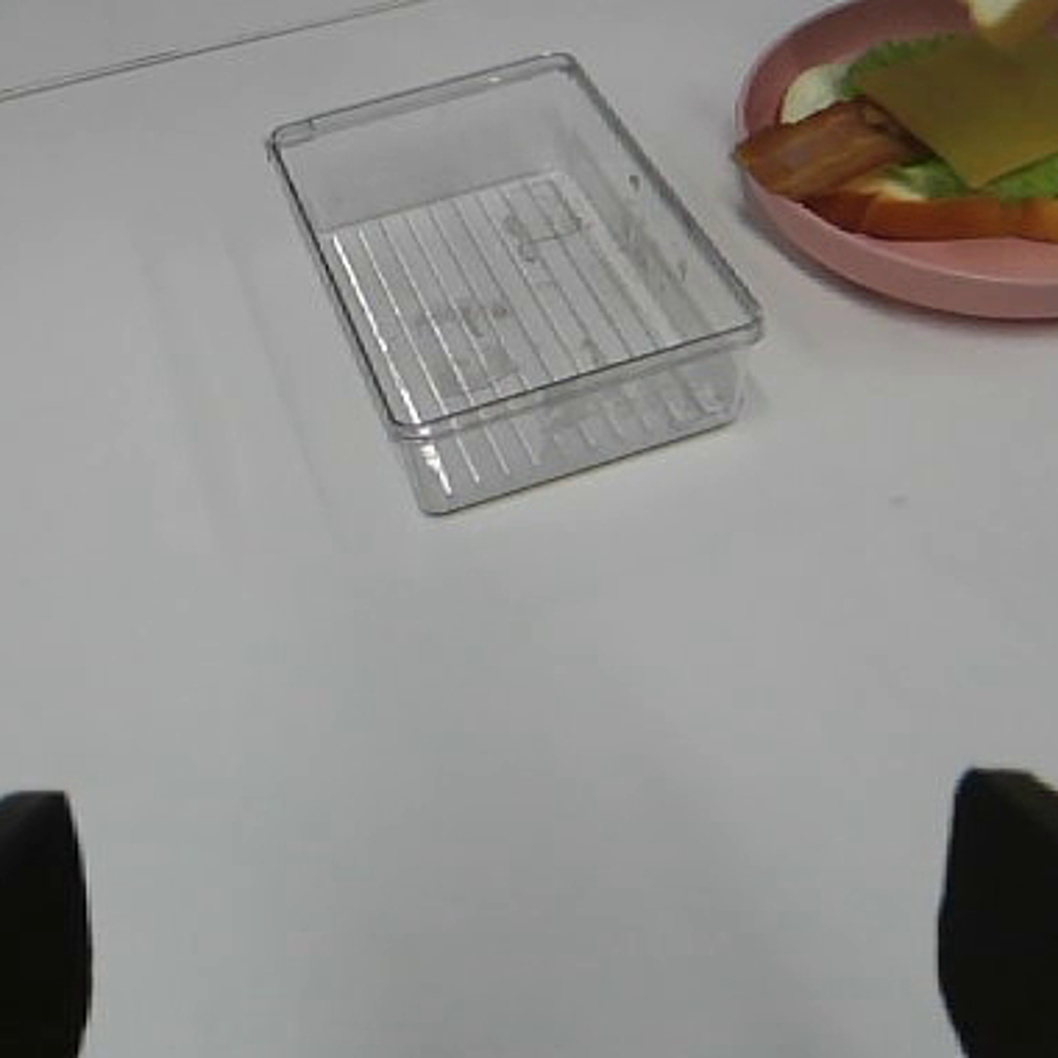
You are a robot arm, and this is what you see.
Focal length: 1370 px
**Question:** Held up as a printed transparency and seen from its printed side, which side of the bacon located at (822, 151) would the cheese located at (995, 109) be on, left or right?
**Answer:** right

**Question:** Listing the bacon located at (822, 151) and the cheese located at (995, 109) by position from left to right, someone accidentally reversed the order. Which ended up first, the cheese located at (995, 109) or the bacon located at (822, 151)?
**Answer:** the cheese

